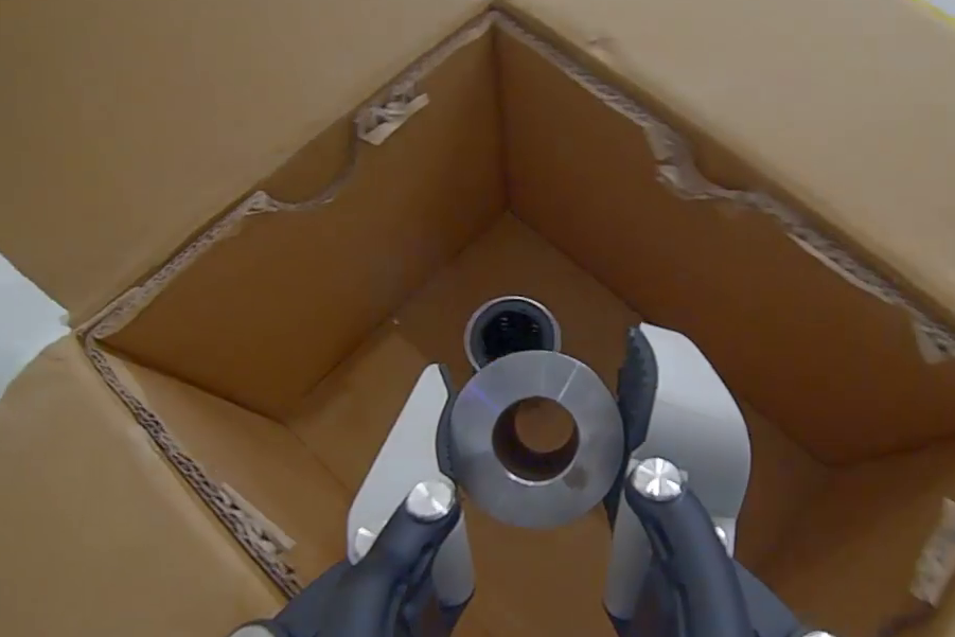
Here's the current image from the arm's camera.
need width of the metal sleeve
0.036 m
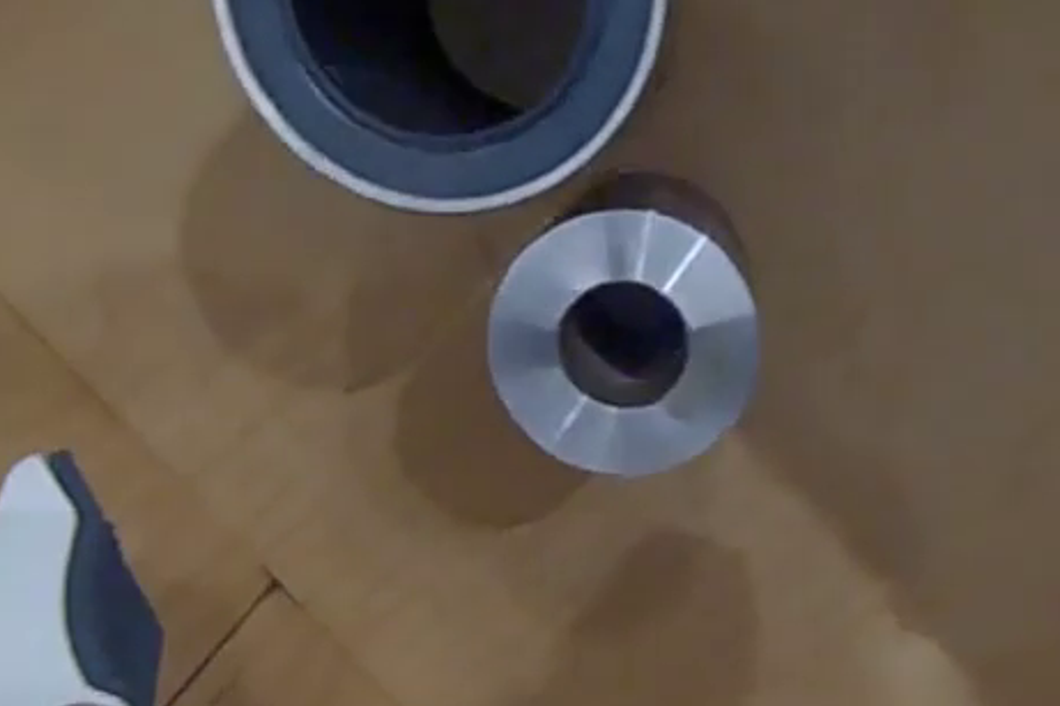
need width of the small silver cylinder
0.039 m
